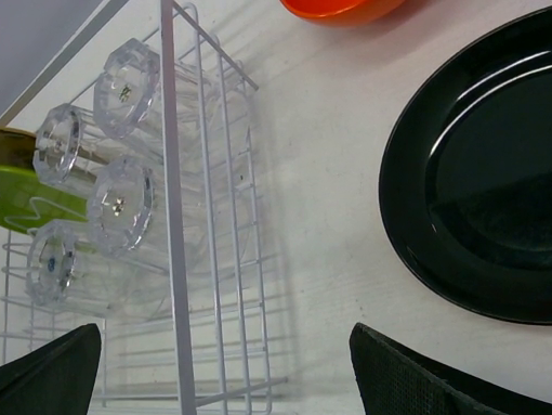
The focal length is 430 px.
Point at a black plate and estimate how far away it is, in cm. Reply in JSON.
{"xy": [471, 184], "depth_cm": 22.7}
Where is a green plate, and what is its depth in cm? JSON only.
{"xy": [26, 205], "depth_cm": 43.0}
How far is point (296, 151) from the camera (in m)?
0.32
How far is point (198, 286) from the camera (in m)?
0.37
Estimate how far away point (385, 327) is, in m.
0.26
